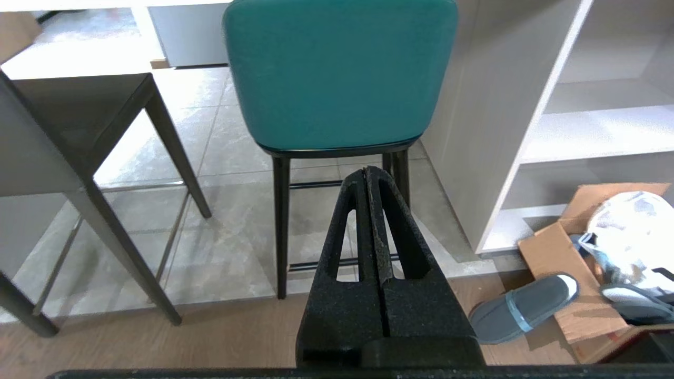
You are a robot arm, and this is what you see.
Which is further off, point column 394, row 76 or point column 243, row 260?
Looks like point column 243, row 260.
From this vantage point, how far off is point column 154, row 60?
The camera is 227.2 cm from point column 154, row 60.
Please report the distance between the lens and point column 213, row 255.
118.1 cm.
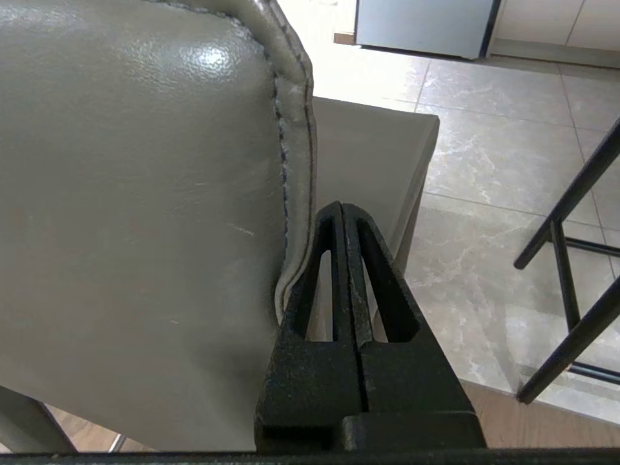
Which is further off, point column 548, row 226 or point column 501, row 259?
Looks like point column 501, row 259.
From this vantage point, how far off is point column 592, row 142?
The camera is 155.7 cm from point column 592, row 142.
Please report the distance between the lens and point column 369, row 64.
205.9 cm.
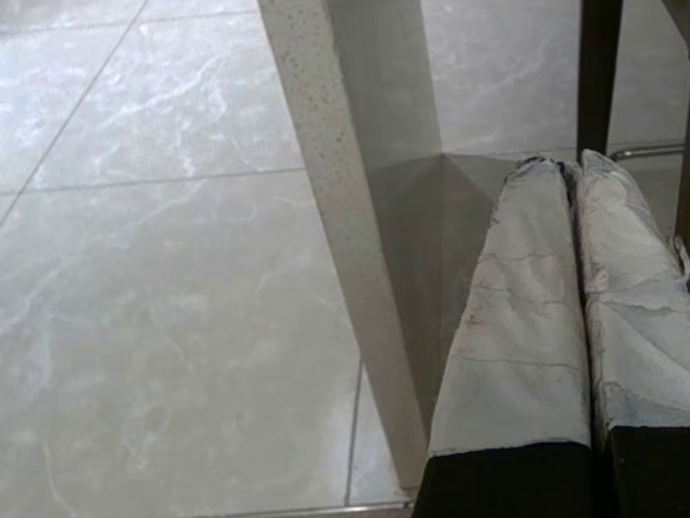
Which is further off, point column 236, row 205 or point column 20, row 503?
Looks like point column 236, row 205.
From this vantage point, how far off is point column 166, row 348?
The camera is 109.3 cm from point column 166, row 348.
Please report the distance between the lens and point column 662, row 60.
138.2 cm.
